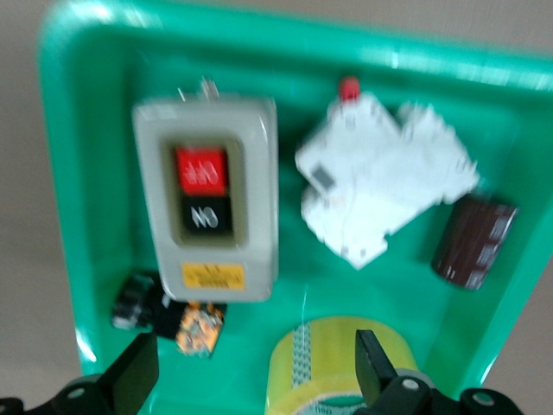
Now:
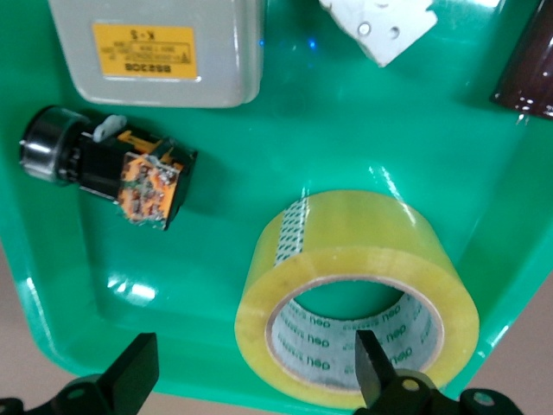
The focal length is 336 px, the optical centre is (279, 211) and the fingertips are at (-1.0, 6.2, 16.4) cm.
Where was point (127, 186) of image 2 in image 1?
[182, 330]
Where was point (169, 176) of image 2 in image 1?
[214, 323]
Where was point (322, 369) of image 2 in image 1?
out of view
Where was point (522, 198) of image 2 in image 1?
[461, 323]
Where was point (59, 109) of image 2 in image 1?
[135, 277]
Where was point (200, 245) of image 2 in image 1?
[229, 357]
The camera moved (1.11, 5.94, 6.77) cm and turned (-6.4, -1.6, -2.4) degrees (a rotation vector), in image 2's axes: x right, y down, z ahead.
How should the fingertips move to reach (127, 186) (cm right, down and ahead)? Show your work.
Match in image 1: (182, 330)
Lens distortion: small
With the camera's turn undone = (182, 330) rotated by (6.4, 1.6, 2.4) degrees = (191, 285)
Disparity in y = 285 - 186 = 99 px
Pixels from centre = 285 - 211 = 74 px
Depth = (focal length * move down - pixels from centre * move ahead) / disparity = (336 * 5.94 - 74 * 6.77) / 99 = (1995.84 - 500.98) / 99 = 1494.86 / 99 = 15.1 cm
Right of the camera = (x - centre x) * depth / focal length = (127 - 279) * 15.1 / 336 = -6.8 cm
Down from the camera = (y - centre y) * depth / focal length = (186 - 211) * 15.1 / 336 = -1.1 cm
Offset = (right, down, depth) - fingertips = (-6.8, -1.1, 15.1) - (-1.0, 6.2, 16.4) = (-5.8, -7.3, -1.3) cm
Would the fingertips close on that exact spot? no
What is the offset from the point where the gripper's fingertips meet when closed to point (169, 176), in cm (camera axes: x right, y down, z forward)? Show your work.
Match in image 1: (214, 323)
Lens distortion: small
With the camera's turn undone = (214, 323) rotated by (6.4, 1.6, 2.4) degrees = (222, 280)
Disparity in y = 280 - 176 = 104 px
Pixels from centre = 280 - 211 = 69 px
Depth = (focal length * move down - pixels from centre * move ahead) / disparity = (336 * 5.94 - 69 * 6.77) / 104 = (1995.84 - 467.13) / 104 = 1528.71 / 104 = 14.7 cm
Right of the camera = (x - centre x) * depth / focal length = (169 - 279) * 14.7 / 336 = -4.8 cm
Down from the camera = (y - centre y) * depth / focal length = (176 - 211) * 14.7 / 336 = -1.5 cm
Offset = (right, down, depth) - fingertips = (-4.8, -1.5, 14.7) - (-1.0, 6.2, 16.4) = (-3.8, -7.7, -1.7) cm
Would the fingertips close on that exact spot? no
